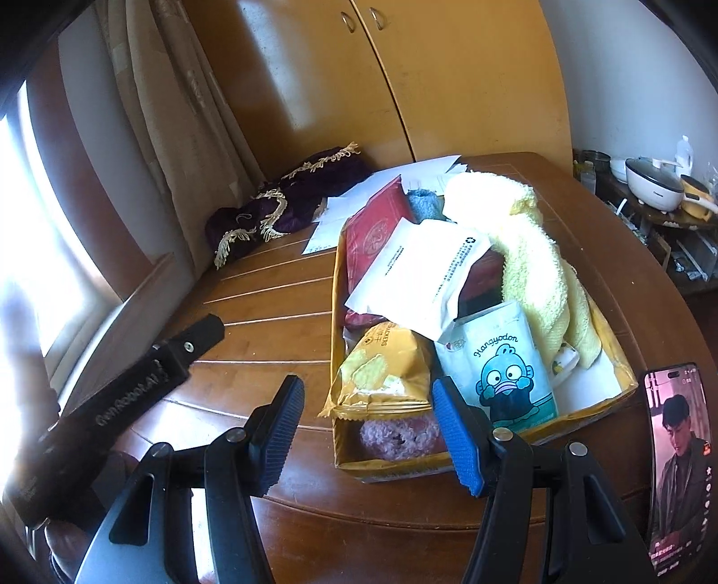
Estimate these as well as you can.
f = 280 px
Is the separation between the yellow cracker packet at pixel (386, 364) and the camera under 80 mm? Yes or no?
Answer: no
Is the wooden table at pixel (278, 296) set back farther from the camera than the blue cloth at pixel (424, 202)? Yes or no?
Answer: yes
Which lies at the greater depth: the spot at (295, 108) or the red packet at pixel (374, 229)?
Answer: That's the spot at (295, 108).
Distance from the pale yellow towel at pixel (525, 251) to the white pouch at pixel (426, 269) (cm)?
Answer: I get 6.6 cm.
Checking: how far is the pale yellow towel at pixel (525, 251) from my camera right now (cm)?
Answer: Maybe 15.0 cm.
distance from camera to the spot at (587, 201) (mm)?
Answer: Estimated at 297 mm.
